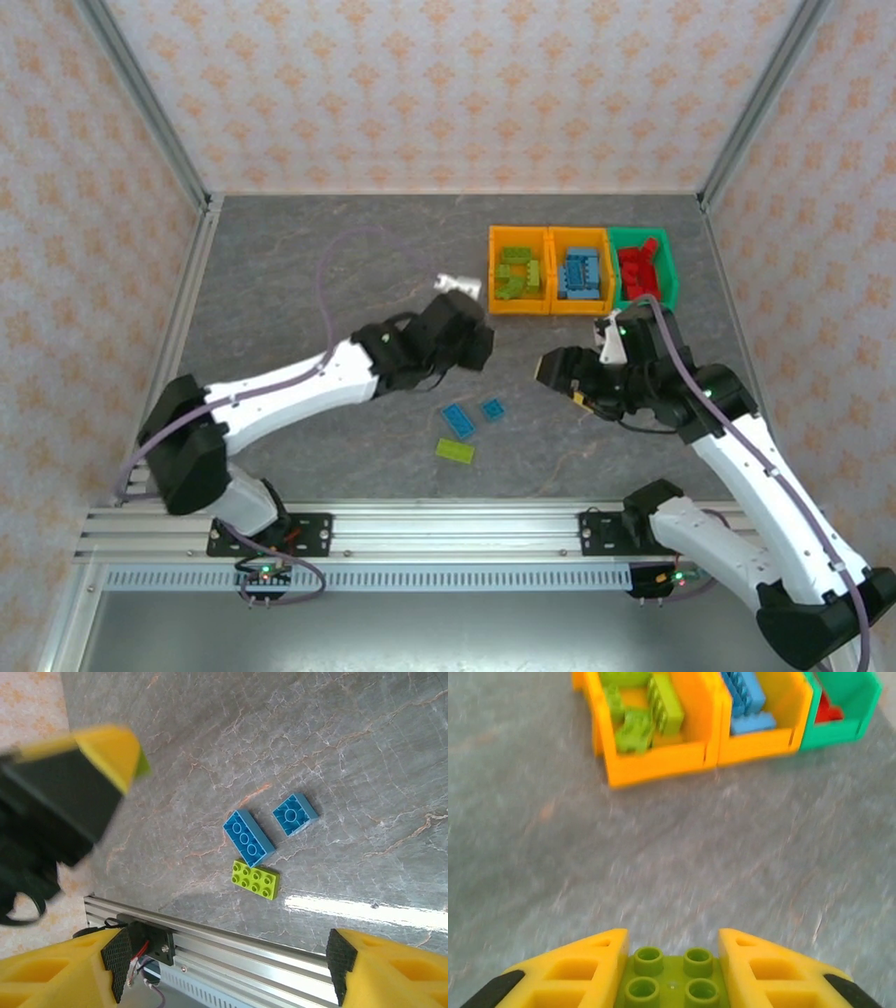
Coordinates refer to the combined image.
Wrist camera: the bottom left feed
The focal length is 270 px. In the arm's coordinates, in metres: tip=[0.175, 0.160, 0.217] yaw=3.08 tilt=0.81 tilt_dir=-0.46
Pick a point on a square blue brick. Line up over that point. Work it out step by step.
Square blue brick: at (294, 813)
Where the gripper would land: (389, 849)
Error right in the image ≈ -0.086 m
Error up in the image ≈ 0.027 m
Image right, in the arm's axes = (cos(yaw), sin(yaw)) = (cos(3.08), sin(3.08)) = (-0.998, 0.062)
Image up, in the arm's axes = (-sin(yaw), cos(yaw)) = (-0.062, -0.998)
Move = error right * image right + error up * image up = -0.086 * (-0.998, 0.062) + 0.027 * (-0.062, -0.998) = (0.084, -0.032) m
New position = tip + move = (0.175, 0.160) + (0.084, -0.032) = (0.259, 0.128) m
Distance to move = sqrt(0.084^2 + (-0.032)^2) = 0.090 m
Lined up before the move (within 0.02 m)? 0.090 >= 0.02, so no
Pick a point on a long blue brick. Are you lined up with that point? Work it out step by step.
Long blue brick: at (248, 838)
Where the gripper would land: (389, 849)
Error right in the image ≈ -0.138 m
Error up in the image ≈ -0.004 m
Image right, in the arm's axes = (cos(yaw), sin(yaw)) = (cos(3.08), sin(3.08)) = (-0.998, 0.062)
Image up, in the arm's axes = (-sin(yaw), cos(yaw)) = (-0.062, -0.998)
Move = error right * image right + error up * image up = -0.138 * (-0.998, 0.062) + (-0.004) * (-0.062, -0.998) = (0.138, -0.005) m
New position = tip + move = (0.175, 0.160) + (0.138, -0.005) = (0.313, 0.155) m
Distance to move = sqrt(0.138^2 + (-0.005)^2) = 0.138 m
Lined up (within 0.02 m)? 0.138 >= 0.02, so no
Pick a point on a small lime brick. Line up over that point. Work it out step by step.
Small lime brick: at (255, 881)
Where the gripper would land: (389, 849)
Error right in the image ≈ -0.138 m
Error up in the image ≈ -0.058 m
Image right, in the arm's axes = (cos(yaw), sin(yaw)) = (cos(3.08), sin(3.08)) = (-0.998, 0.062)
Image up, in the arm's axes = (-sin(yaw), cos(yaw)) = (-0.062, -0.998)
Move = error right * image right + error up * image up = -0.138 * (-0.998, 0.062) + (-0.058) * (-0.062, -0.998) = (0.141, 0.049) m
New position = tip + move = (0.175, 0.160) + (0.141, 0.049) = (0.316, 0.209) m
Distance to move = sqrt(0.141^2 + 0.049^2) = 0.149 m
Lined up before the move (within 0.02 m)? 0.149 >= 0.02, so no
